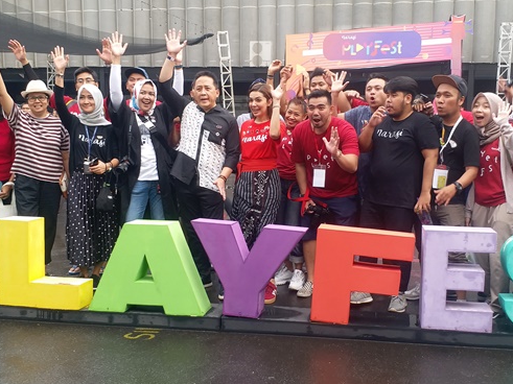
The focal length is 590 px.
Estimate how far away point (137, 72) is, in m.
4.935
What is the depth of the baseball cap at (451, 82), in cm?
434.0
